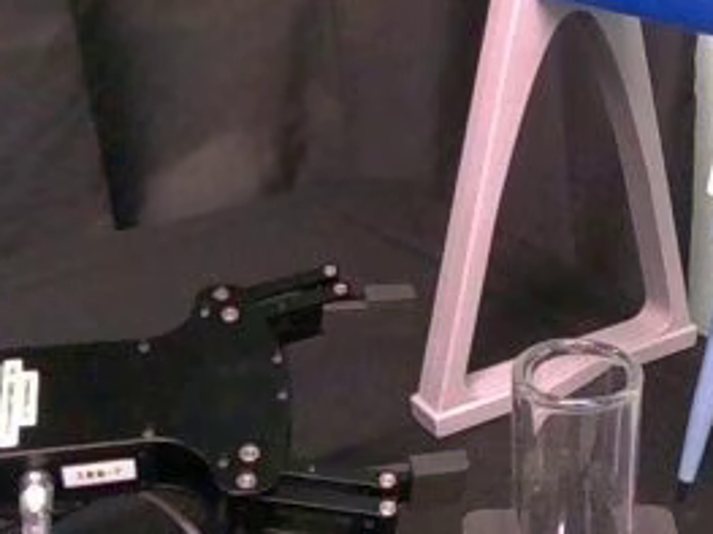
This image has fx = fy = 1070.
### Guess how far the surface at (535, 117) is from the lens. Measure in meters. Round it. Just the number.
0.91

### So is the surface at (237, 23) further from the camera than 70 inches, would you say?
no

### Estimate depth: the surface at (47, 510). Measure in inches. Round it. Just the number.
13

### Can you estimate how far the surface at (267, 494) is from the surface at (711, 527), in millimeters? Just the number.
218

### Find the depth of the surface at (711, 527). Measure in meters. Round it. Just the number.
0.45

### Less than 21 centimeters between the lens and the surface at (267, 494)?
no

